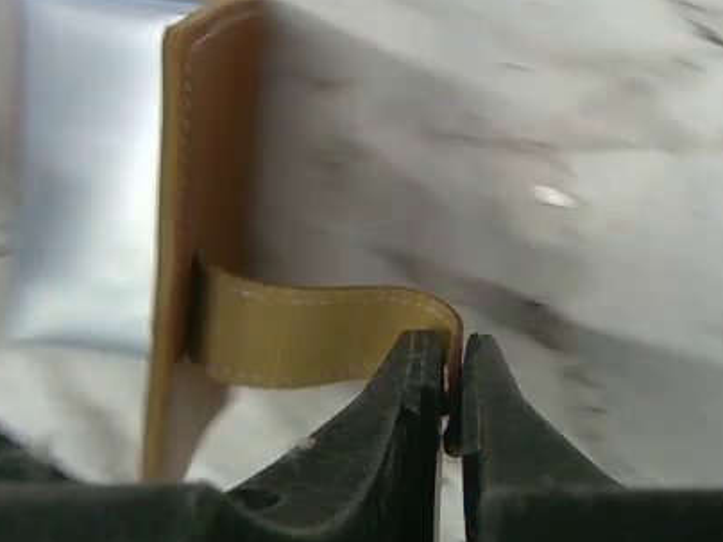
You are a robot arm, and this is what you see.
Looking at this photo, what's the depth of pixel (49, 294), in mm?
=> 231 millimeters.
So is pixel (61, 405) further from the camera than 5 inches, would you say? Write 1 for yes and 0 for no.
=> 1
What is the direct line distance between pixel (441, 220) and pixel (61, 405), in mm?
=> 161 millimeters.
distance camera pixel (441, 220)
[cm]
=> 17.5 centimeters.
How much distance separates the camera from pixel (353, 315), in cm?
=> 15.5 centimeters.
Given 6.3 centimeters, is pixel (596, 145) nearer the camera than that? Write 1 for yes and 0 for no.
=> 0
